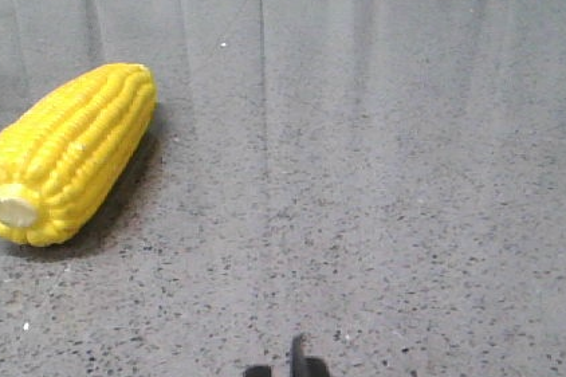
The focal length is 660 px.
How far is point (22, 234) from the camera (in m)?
0.27
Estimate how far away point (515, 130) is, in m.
0.39
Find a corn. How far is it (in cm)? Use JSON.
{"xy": [44, 175], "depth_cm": 26.2}
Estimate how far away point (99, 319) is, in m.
0.24
